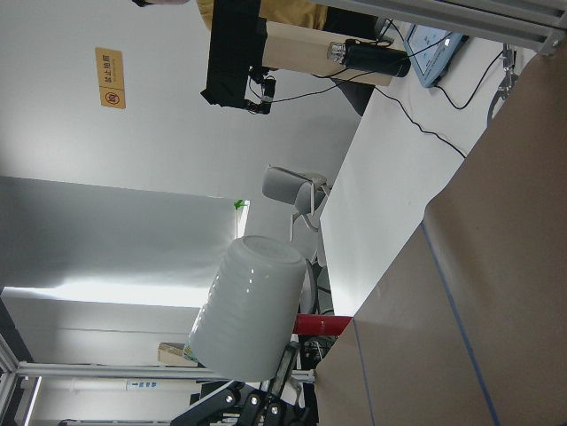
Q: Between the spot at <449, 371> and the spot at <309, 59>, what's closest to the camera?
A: The spot at <449, 371>
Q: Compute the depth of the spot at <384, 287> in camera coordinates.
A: About 93 centimeters
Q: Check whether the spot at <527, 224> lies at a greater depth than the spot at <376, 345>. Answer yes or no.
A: No
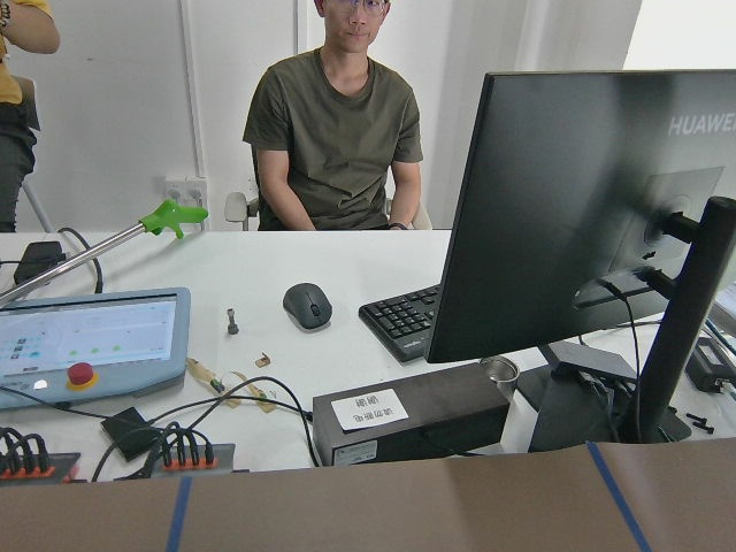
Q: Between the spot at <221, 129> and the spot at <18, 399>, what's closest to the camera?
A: The spot at <18, 399>
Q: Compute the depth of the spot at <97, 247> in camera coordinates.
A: About 89 centimeters
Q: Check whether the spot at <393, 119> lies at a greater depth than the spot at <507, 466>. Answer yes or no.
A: Yes
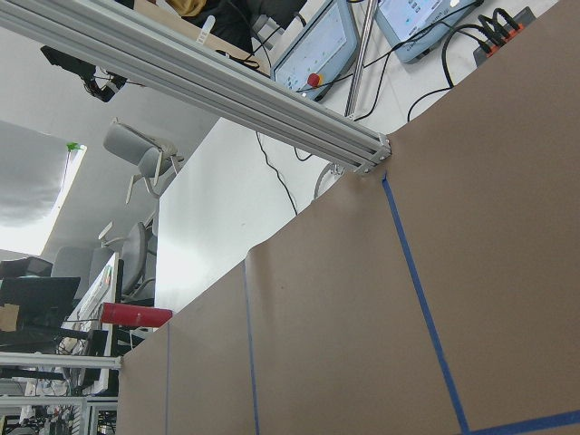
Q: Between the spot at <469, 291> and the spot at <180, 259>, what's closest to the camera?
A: The spot at <469, 291>
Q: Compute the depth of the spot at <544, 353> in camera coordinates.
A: About 40 centimeters
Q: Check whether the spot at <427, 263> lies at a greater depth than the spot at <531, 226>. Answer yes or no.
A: Yes
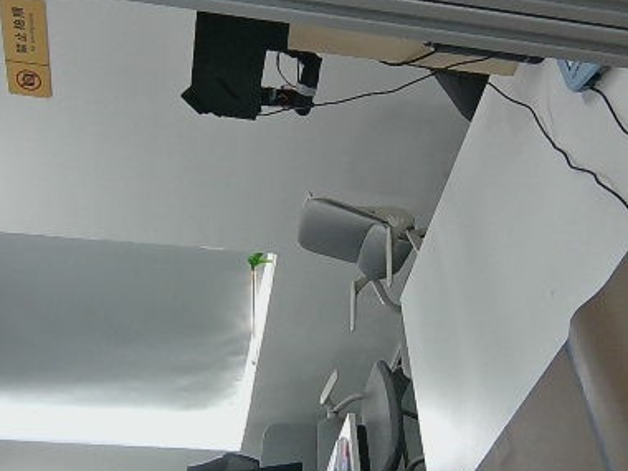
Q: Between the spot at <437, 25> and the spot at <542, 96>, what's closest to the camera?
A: The spot at <437, 25>
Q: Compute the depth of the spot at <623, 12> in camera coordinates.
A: About 52 centimeters
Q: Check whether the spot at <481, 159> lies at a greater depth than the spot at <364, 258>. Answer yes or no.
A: No
